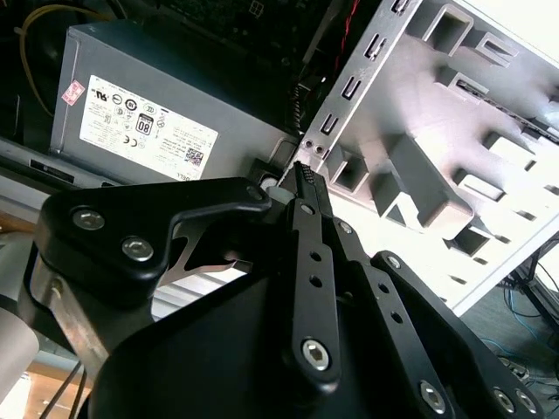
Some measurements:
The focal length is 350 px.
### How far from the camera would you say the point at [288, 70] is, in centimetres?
approx. 32.1 centimetres

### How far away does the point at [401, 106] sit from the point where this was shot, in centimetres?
approx. 34.5 centimetres

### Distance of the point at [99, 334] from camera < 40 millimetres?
no

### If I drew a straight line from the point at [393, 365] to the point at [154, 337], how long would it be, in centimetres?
approx. 4.8 centimetres

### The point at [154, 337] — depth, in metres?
approx. 0.063 metres

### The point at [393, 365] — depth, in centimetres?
approx. 7.1 centimetres

